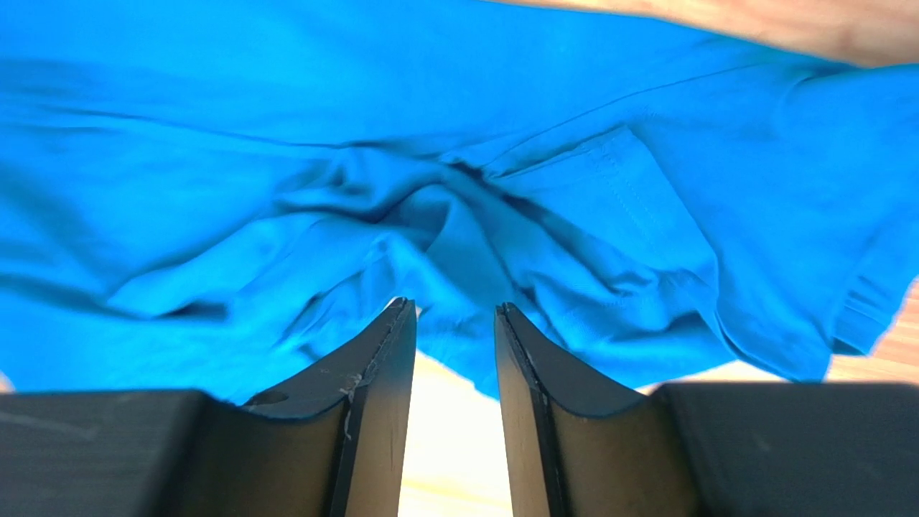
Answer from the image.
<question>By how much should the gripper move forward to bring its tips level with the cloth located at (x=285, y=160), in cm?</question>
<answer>11.1 centimetres</answer>
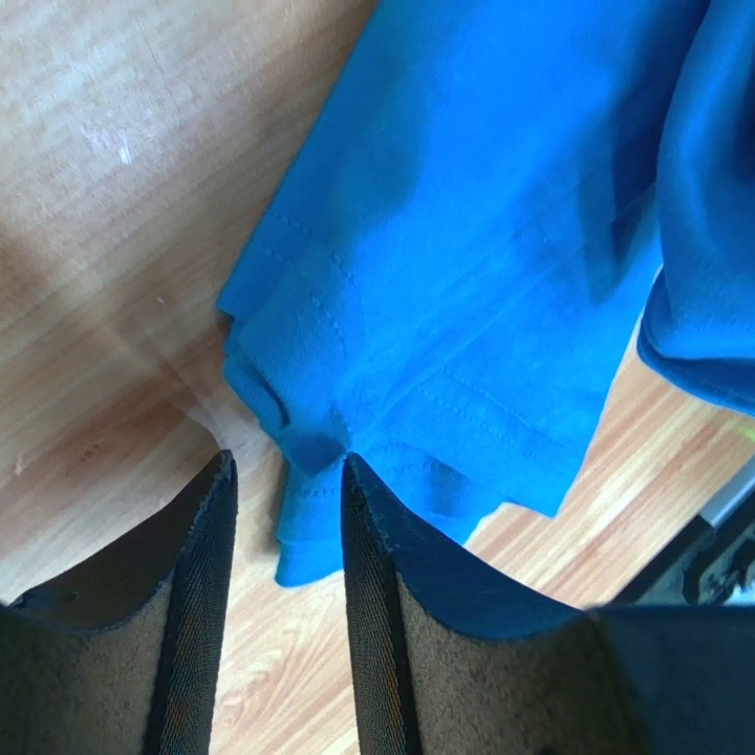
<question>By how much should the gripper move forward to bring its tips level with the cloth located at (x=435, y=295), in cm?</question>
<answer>2.9 centimetres</answer>
